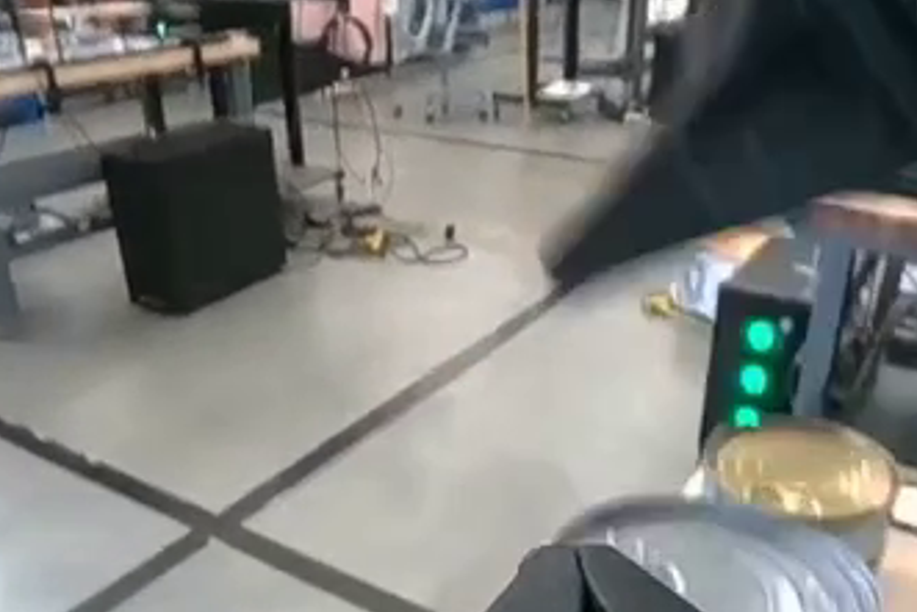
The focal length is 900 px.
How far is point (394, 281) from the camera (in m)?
3.400
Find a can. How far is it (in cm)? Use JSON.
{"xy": [802, 469], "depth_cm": 39.5}
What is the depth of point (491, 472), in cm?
231.5
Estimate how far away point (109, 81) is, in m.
2.967
